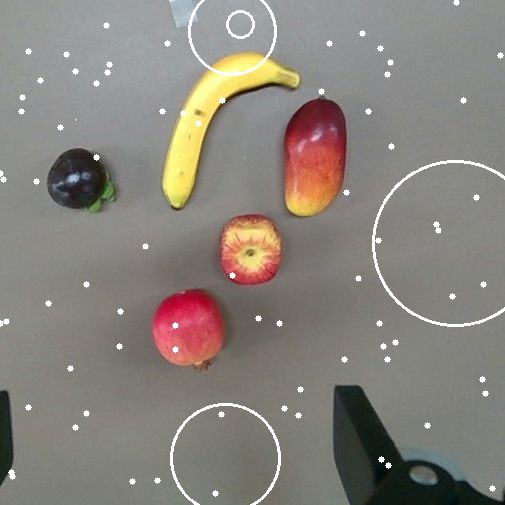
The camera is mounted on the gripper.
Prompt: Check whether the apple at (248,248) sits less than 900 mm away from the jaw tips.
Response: yes

